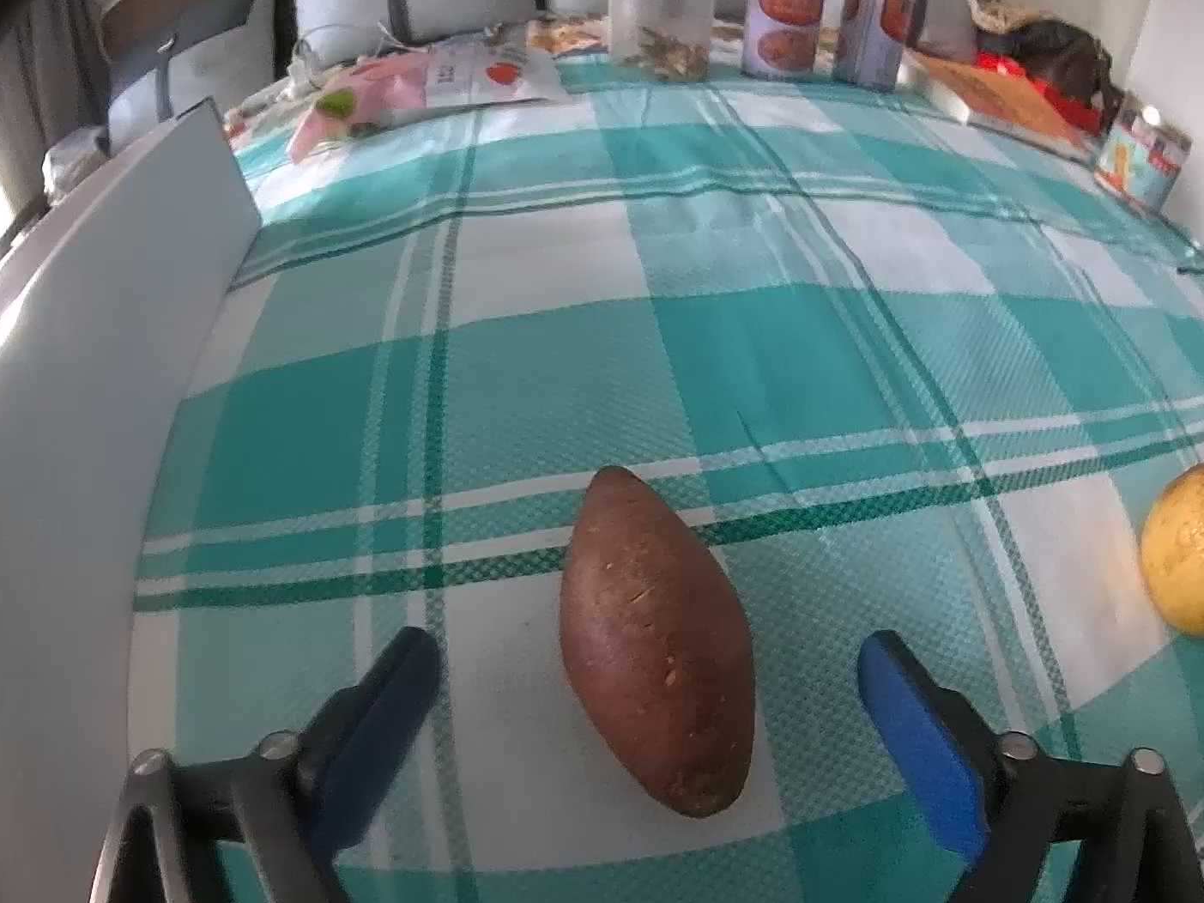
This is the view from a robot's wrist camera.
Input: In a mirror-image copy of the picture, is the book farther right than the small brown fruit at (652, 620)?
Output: no
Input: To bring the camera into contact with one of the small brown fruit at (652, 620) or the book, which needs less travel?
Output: the small brown fruit
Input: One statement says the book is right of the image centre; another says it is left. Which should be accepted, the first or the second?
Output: the first
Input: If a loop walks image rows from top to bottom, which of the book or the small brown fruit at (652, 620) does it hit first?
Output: the book
